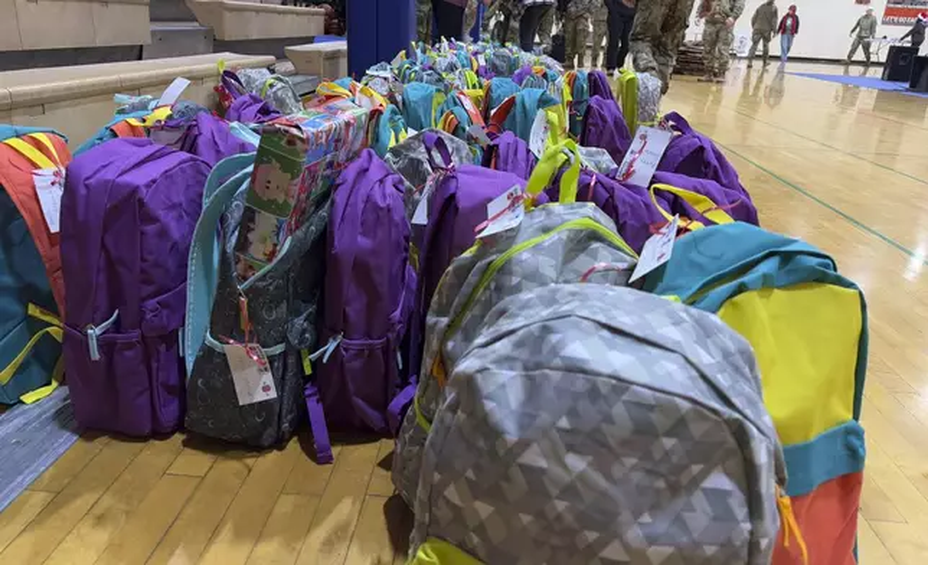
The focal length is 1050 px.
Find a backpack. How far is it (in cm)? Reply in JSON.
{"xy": [499, 280], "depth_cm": 124.1}
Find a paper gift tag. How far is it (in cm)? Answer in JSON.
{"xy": [656, 250], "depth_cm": 127.5}
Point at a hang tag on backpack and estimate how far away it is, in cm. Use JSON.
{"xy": [49, 195], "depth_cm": 156.4}
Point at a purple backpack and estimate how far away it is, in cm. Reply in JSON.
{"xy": [363, 304], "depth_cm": 151.8}
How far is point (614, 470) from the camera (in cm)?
103.1
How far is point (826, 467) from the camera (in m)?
1.186
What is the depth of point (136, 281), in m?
1.487
